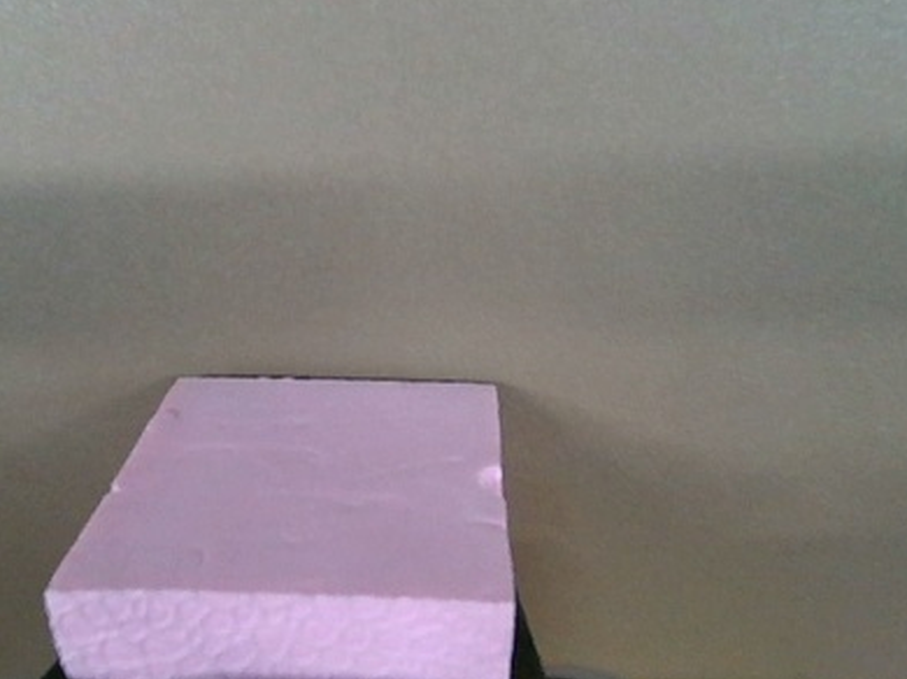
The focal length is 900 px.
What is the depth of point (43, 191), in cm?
17.0
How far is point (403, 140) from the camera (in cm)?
16.1
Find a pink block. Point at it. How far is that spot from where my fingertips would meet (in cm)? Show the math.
Where the fingertips would meet: at (315, 614), depth ≈ 16.4 cm
Pink block: at (280, 603), depth ≈ 11.0 cm
Ahead = object depth − fingertip depth = 11.0 − 16.4 = -5.4 cm
Right of the fingertips ≈ -0.1 cm
Down from the fingertips ≈ -2.1 cm
Straight-line distance = √(ahead² + right² + down²) = √((-5.4)² + (-0.1)² + (-2.1)²) = 5.8 cm
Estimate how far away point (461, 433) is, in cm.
14.9
